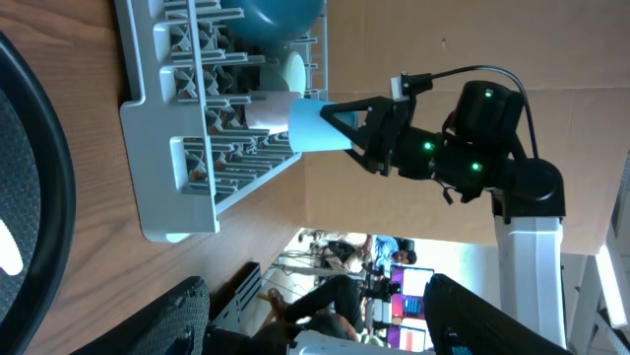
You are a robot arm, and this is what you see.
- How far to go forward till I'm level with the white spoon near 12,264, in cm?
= 12.4
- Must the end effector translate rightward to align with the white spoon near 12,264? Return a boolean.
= false
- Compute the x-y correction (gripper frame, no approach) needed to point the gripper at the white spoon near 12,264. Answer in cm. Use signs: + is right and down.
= [-24.2, 10.0]
